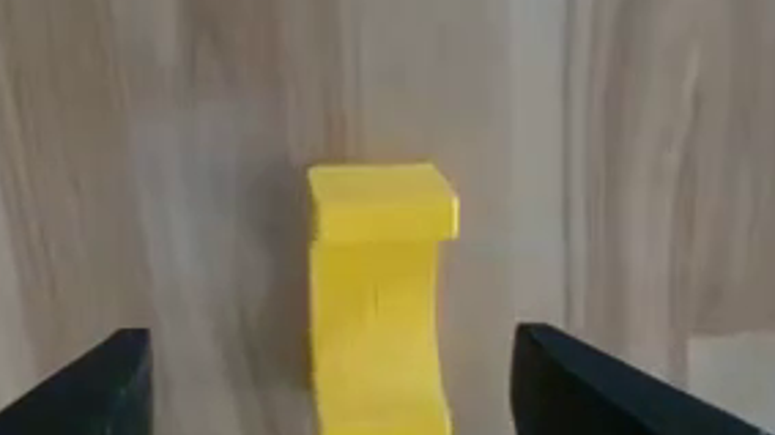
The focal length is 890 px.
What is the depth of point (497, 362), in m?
0.23
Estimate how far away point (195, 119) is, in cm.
20.8
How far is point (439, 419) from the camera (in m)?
0.20
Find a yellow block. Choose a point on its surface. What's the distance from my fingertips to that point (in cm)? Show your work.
Where the fingertips would meet: pixel (343, 360), depth ≈ 10.9 cm
Yellow block: pixel (384, 206), depth ≈ 19.1 cm
Forward = object depth - fingertip depth = 19.1 - 10.9 = 8.2 cm
Right of the fingertips ≈ 1.7 cm
Down from the fingertips ≈ -1.9 cm
Distance = √(forward² + right² + down²) = √(8.2² + 1.7² + (-1.9)²) = 8.6 cm
